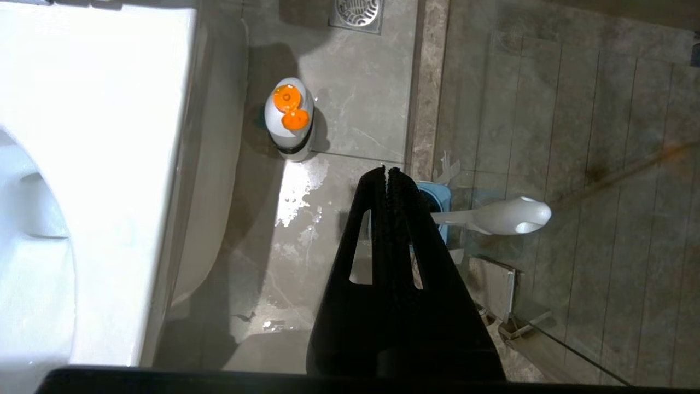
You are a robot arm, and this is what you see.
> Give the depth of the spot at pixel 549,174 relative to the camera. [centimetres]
About 69.6 centimetres from the camera.
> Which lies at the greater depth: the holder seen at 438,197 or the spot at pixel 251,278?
The farther one is the spot at pixel 251,278.
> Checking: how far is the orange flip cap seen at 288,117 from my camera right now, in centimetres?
Estimated at 38.0 centimetres.
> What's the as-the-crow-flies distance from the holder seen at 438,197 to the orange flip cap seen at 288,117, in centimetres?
Around 24.8 centimetres.
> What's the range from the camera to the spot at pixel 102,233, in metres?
Depth: 0.234 metres.
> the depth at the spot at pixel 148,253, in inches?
Estimated at 9.3 inches.
